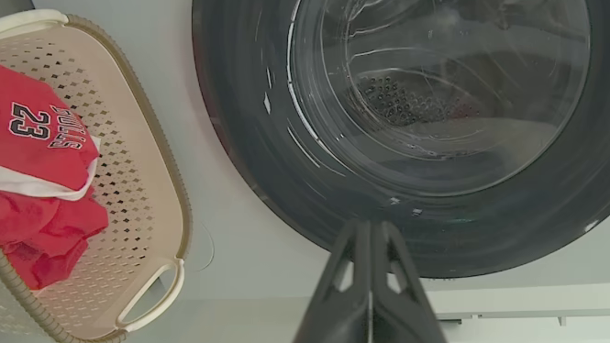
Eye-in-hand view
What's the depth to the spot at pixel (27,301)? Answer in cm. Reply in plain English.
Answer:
The estimated depth of the spot at pixel (27,301) from the camera is 37.0cm.
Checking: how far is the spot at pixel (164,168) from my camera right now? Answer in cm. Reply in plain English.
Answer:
The distance between the lens and the spot at pixel (164,168) is 56.6cm.
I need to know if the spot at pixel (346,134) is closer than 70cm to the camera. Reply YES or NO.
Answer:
YES.
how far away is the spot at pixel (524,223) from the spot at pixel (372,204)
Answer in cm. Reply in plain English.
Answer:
Measured in 3D, the distance from the spot at pixel (372,204) to the spot at pixel (524,223) is 16.7cm.
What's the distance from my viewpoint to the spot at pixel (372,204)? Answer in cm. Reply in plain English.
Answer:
The camera sees the spot at pixel (372,204) at a depth of 49.9cm.
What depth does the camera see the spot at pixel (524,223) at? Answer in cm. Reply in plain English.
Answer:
From the viewpoint of this photo, the spot at pixel (524,223) is 45.6cm away.
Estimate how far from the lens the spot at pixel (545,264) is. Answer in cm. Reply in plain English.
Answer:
The spot at pixel (545,264) sits 50.2cm from the camera.
